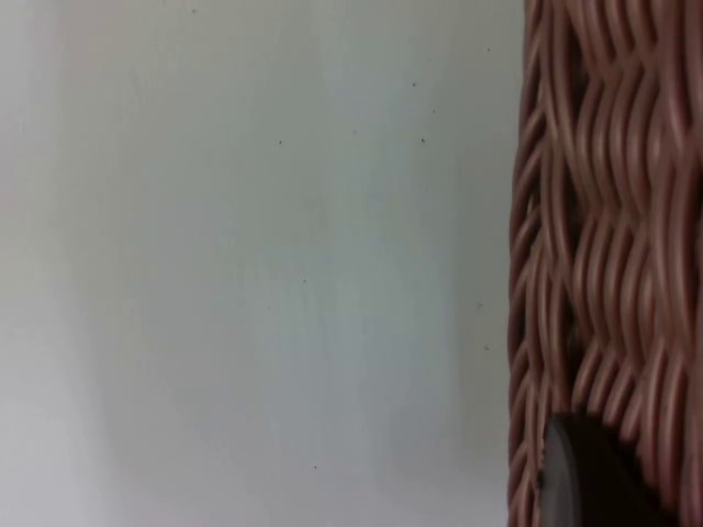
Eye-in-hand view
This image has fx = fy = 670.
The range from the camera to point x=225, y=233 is 23.3 cm.
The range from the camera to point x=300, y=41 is 23.6 cm.
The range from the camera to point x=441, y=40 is 25.8 cm.
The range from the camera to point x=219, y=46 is 22.4 cm.
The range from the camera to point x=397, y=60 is 25.2 cm.
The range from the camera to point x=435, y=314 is 27.2 cm.
